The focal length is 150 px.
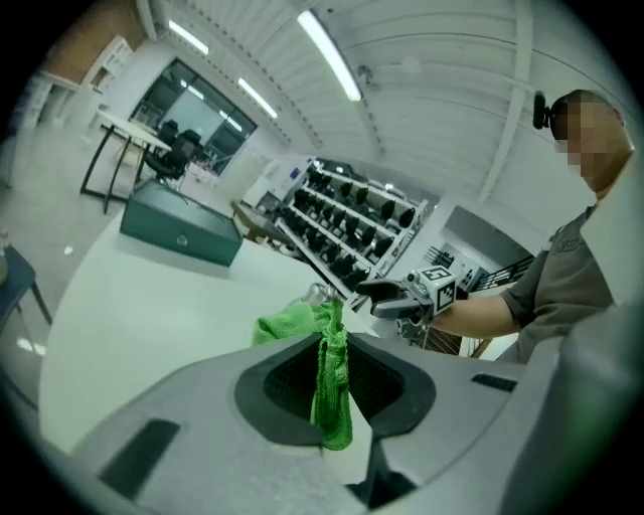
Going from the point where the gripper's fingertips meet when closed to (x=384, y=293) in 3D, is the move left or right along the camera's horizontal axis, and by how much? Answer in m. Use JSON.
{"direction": "right", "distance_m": 0.121}

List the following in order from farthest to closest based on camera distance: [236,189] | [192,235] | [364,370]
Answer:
[236,189] → [192,235] → [364,370]

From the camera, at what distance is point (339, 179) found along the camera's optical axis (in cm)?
225.0

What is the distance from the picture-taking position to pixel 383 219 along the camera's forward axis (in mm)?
1803

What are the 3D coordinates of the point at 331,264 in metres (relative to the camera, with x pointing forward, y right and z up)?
(2.042, 0.056, -0.084)

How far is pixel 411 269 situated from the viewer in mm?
1918

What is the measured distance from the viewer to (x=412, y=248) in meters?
1.95

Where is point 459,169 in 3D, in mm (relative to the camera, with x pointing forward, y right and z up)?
(1607, 1909, 1283)

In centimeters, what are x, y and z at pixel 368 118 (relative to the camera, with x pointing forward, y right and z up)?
(188.0, 65.8, 223.2)

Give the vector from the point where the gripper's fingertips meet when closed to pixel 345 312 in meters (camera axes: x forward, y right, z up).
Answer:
(0.512, 0.069, -0.178)

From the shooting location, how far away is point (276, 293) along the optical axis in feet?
1.28

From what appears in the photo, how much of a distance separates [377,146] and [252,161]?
3885 mm

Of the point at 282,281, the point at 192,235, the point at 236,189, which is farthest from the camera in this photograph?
the point at 236,189

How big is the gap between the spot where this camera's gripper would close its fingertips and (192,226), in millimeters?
316

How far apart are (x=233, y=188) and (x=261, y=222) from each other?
386.6 centimetres

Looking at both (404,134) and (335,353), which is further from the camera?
(404,134)

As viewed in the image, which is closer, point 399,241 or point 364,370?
point 364,370

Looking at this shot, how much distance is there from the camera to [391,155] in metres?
2.43

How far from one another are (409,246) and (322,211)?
1.34 meters

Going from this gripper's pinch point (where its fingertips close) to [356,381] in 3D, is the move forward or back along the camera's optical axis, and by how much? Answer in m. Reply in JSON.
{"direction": "back", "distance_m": 0.028}

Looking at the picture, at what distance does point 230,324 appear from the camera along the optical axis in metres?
0.21

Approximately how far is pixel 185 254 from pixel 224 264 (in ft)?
0.30

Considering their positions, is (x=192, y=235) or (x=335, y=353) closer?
(x=335, y=353)

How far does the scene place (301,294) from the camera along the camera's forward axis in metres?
0.49

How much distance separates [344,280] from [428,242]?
1282 mm

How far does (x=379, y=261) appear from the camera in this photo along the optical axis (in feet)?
5.46

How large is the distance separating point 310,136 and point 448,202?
3562 millimetres
